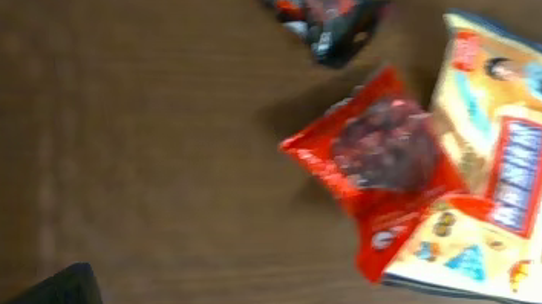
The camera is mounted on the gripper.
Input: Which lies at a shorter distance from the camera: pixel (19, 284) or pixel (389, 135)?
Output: pixel (389, 135)
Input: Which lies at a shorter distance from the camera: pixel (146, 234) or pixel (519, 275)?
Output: pixel (519, 275)
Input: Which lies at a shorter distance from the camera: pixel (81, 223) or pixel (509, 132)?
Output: pixel (509, 132)
